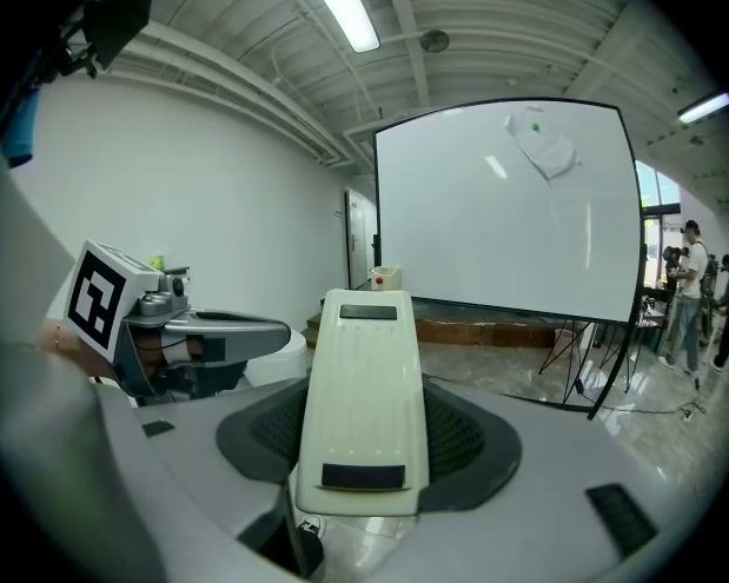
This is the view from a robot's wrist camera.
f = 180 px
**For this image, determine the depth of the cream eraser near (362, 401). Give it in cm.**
8.0 centimetres.

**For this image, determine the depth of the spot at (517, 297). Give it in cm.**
57.6 centimetres.

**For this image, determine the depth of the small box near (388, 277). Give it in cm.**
80.8 centimetres.

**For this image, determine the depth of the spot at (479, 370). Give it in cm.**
140.1 centimetres.

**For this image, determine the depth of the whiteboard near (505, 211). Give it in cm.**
53.9 centimetres.

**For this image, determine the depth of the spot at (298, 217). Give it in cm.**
220.1 centimetres.

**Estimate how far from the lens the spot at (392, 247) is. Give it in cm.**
87.0 centimetres.

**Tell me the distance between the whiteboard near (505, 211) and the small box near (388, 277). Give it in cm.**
56.1 centimetres.

